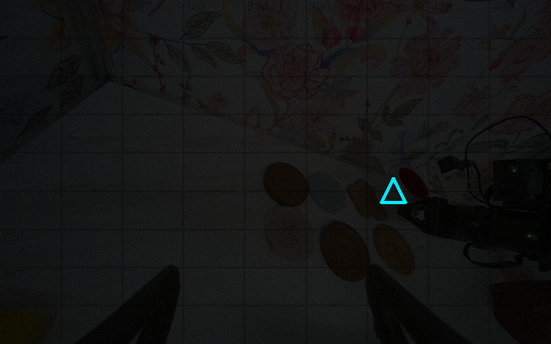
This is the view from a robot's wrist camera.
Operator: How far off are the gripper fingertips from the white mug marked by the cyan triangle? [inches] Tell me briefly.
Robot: 17.6 in in a straight line.
